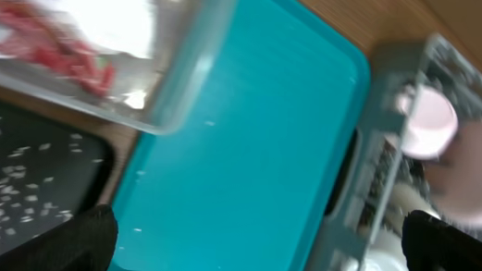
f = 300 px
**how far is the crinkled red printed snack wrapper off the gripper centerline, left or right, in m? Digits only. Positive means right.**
-0.201

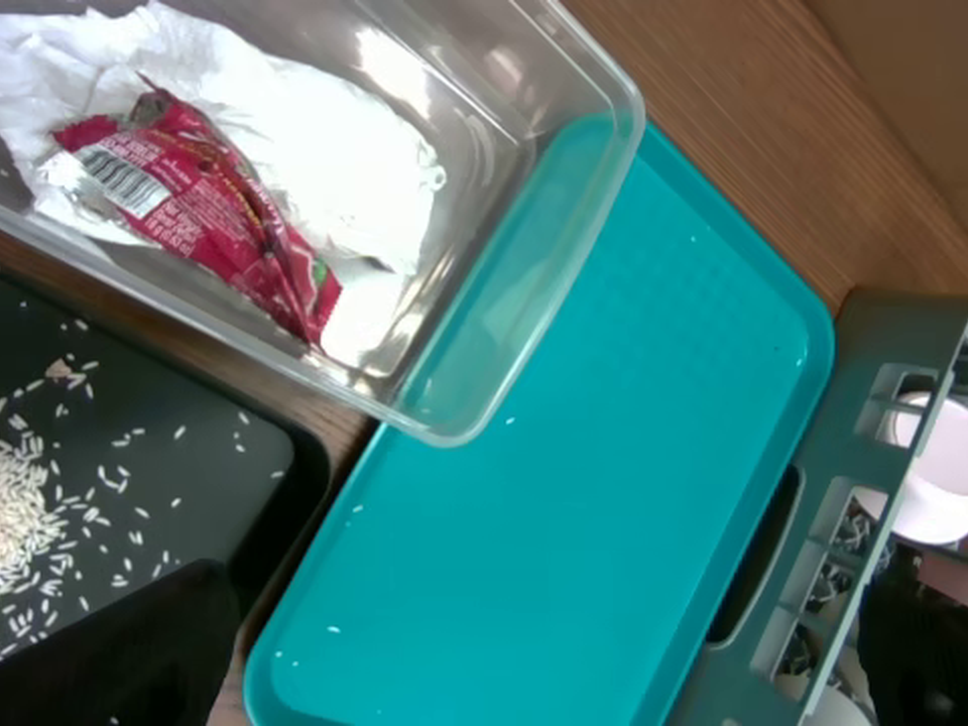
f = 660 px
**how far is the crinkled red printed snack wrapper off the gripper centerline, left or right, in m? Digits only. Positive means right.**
-0.146

